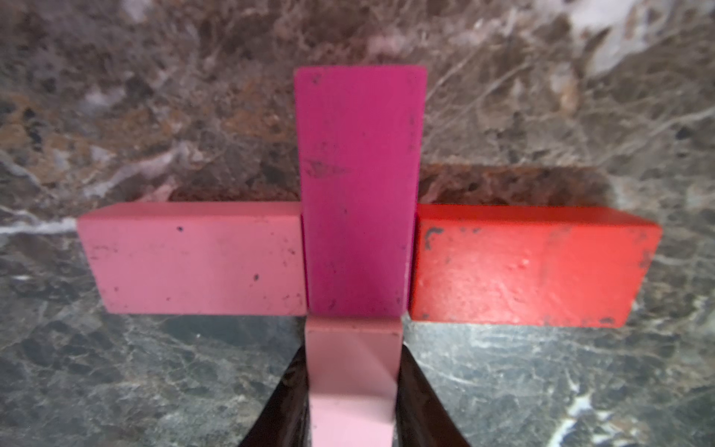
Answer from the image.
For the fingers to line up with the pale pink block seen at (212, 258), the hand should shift 3.8 cm to the left.
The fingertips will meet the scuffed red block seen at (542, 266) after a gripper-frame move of 5.1 cm to the right, 4.7 cm up and 0.9 cm back.
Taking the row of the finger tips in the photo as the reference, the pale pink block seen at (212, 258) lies above it.
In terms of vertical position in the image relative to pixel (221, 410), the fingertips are further up.
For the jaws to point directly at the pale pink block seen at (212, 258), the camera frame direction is up.
